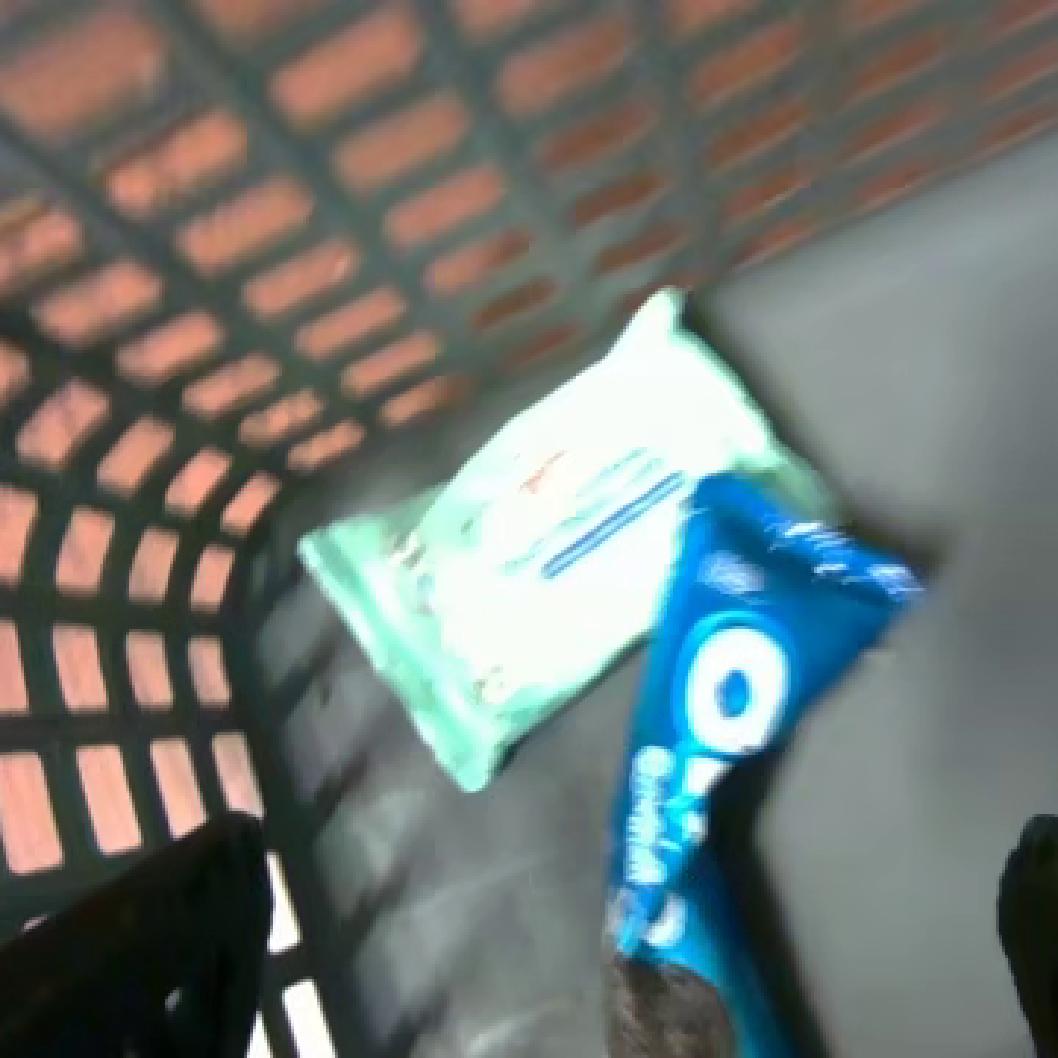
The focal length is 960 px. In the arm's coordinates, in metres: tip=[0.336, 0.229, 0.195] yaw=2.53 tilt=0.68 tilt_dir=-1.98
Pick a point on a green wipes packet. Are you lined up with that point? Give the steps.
Green wipes packet: at (489, 583)
Where the gripper would land if lowered vertically: (712, 790)
Offset right in the picture ~ -0.062 m
Offset up in the picture ~ 0.052 m
Picture right, in the arm's axes = (cos(yaw), sin(yaw)) = (cos(2.53), sin(2.53)) = (-0.819, 0.574)
Picture up, in the arm's axes = (-sin(yaw), cos(yaw)) = (-0.574, -0.819)
Move = offset right * picture right + offset up * picture up = -0.062 * (-0.819, 0.574) + 0.052 * (-0.574, -0.819) = (0.021, -0.078) m
Goal = tip + move = (0.336, 0.229) + (0.021, -0.078) = (0.357, 0.151) m
Length of the move = sqrt(0.021**2 + (-0.078)**2) = 0.081 m
Lined up (within 0.02 m)? 0.081 >= 0.02, so no
